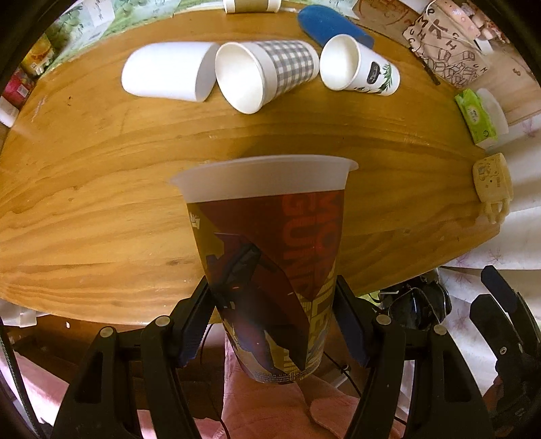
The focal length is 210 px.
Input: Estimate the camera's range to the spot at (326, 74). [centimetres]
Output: Maybe 19.0 centimetres.
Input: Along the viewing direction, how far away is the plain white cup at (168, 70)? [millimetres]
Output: Somewhere near 123 millimetres.
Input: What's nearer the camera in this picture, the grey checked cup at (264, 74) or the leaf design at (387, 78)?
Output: the grey checked cup
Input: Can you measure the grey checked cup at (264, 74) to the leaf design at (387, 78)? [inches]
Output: Estimated: 6.1 inches.
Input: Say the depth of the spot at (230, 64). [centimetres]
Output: Roughly 14.3 centimetres from the viewpoint.
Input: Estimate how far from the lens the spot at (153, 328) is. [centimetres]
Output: It's about 6.6 centimetres away.
